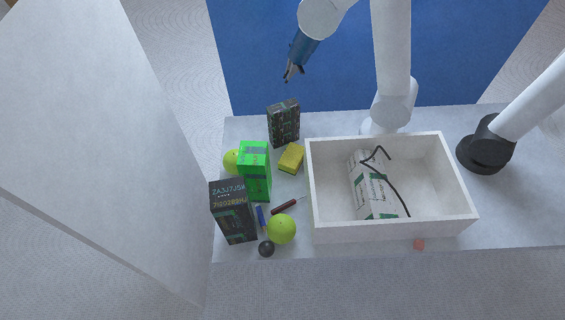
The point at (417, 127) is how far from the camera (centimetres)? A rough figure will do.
Around 99 cm.
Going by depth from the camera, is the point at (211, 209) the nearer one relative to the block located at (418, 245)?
Yes.
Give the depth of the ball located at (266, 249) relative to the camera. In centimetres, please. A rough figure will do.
Around 74 cm.
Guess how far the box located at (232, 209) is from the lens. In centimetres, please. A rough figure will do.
Around 62 cm.
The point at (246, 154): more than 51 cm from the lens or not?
Yes.
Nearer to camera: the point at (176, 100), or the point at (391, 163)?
The point at (391, 163).
